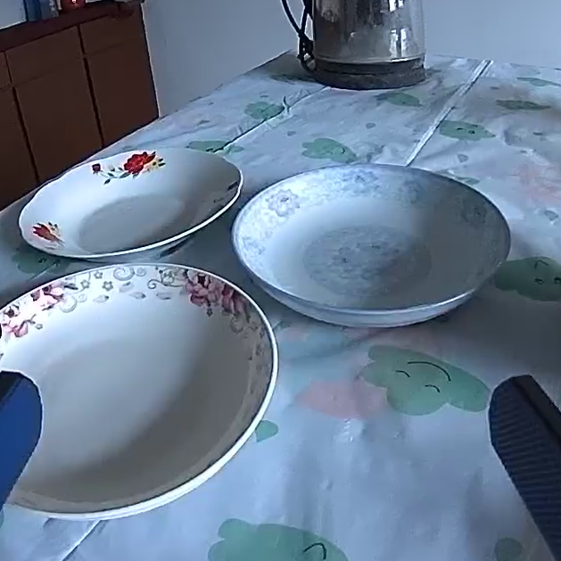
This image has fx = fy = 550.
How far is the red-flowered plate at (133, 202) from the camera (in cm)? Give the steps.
True size ≈ 17.7 cm
Edges: (19, 228), (243, 179)
Size in the image = √((243 − 19)² + (228 − 179)²) = 229 px
Distance = focal length × true size ÷ size in the image = 550 × 17.7 ÷ 229 = 42.5 cm
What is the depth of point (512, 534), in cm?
17.8
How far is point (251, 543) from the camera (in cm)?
19.3
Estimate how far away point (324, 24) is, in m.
0.71
